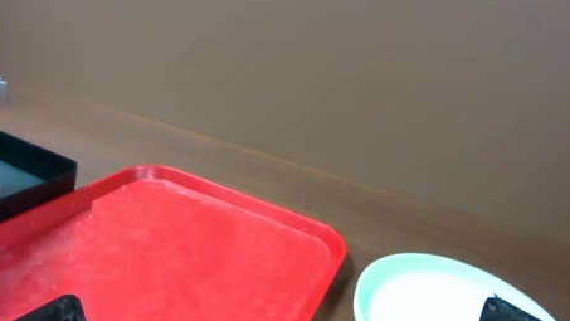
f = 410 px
- distance from point [342, 275] to point [424, 264]?
(A) 16.1 cm
(B) 8.3 cm
- B
- Tell me by how much point [546, 48] is farther from the camera than point [342, 275].
(A) 14.5 cm
(B) 8.3 cm
- B
- Calculate the distance from point [76, 319] to point [130, 262].
(A) 11.4 cm
(B) 18.7 cm
(C) 30.5 cm
(D) 49.8 cm
- C
- Between point [546, 48] and point [122, 262], what's the distance?
(A) 96.7 cm
(B) 29.8 cm
(C) 53.6 cm
- C
- Of point [424, 264] and point [76, 319], which one is farther from the camera?
(A) point [424, 264]
(B) point [76, 319]
- A
- Report the depth value at point [331, 137].
(A) 30.6 cm
(B) 14.6 cm
(C) 7.0 cm
(D) 64.0 cm
- D
- What's the z-distance of point [130, 262] from the camera?
(A) 9.9 cm
(B) 37.4 cm
(C) 5.1 cm
(D) 19.3 cm
- B
- What depth does the camera see point [122, 262] at?
(A) 92.5 cm
(B) 58.7 cm
(C) 37.2 cm
(D) 145.8 cm
- C
